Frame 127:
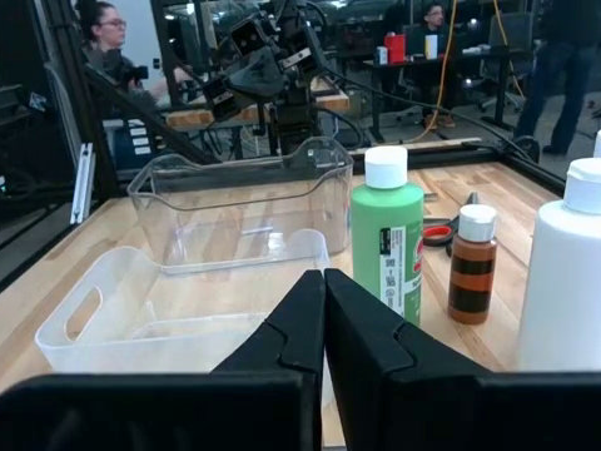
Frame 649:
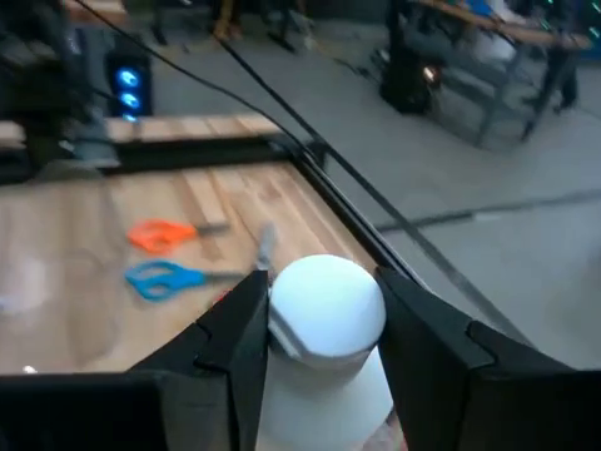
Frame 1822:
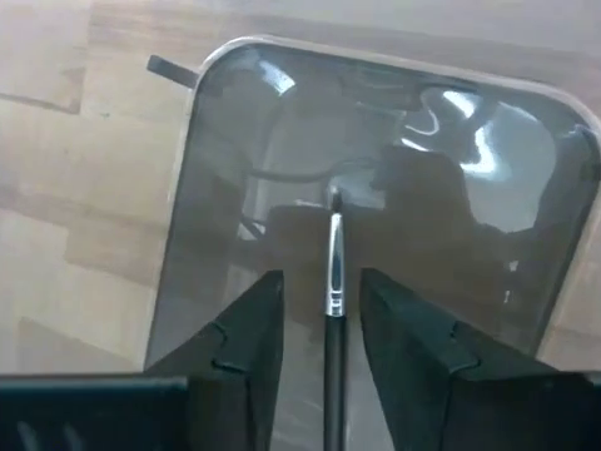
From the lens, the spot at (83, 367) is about 0.16 m away.
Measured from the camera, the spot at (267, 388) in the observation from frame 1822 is 0.08 m away.
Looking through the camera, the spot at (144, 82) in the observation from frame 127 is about 2.01 m away.
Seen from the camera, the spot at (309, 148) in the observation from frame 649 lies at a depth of 0.69 m.
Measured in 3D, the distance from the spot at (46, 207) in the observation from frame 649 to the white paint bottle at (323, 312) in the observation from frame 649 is 0.51 m.
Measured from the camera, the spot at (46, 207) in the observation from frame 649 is 0.50 m away.
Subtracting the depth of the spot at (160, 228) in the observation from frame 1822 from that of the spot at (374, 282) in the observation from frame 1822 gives -0.05 m.
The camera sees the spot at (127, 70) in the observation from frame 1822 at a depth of 0.14 m.
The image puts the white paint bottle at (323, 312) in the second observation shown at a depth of 0.10 m.
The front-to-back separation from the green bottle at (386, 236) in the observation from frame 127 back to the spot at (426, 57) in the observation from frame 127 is 3.79 m.
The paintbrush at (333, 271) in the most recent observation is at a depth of 0.13 m.
